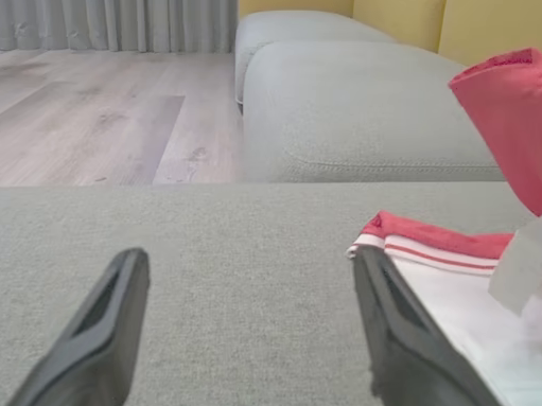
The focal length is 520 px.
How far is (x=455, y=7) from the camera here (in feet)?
5.02

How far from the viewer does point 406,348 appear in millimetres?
80

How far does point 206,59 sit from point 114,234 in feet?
10.09

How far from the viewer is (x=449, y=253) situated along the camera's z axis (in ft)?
1.04

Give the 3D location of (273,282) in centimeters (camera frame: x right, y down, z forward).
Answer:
(0.1, 4.8, 31.2)

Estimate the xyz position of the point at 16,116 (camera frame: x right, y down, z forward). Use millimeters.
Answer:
(-1000, -343, 1999)

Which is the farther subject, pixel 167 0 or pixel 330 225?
pixel 167 0

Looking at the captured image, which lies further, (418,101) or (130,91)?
(130,91)

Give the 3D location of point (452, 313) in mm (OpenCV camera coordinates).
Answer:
(94, 58, 271)

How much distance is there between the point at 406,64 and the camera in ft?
3.81

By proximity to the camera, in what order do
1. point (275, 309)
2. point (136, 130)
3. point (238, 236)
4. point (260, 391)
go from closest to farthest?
point (260, 391) < point (275, 309) < point (238, 236) < point (136, 130)

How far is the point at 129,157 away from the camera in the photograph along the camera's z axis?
5.297 feet

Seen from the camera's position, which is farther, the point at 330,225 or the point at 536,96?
the point at 330,225

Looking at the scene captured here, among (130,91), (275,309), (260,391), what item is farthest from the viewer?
(130,91)

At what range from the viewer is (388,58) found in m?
1.23

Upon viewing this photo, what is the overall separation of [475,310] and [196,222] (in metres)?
0.20

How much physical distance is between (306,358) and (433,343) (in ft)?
0.60

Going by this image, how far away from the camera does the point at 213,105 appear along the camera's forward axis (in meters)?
2.24

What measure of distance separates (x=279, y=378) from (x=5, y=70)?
3.10 m

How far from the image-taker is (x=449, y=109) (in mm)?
808

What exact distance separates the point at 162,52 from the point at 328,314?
3.54 meters

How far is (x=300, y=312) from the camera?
0.29 m
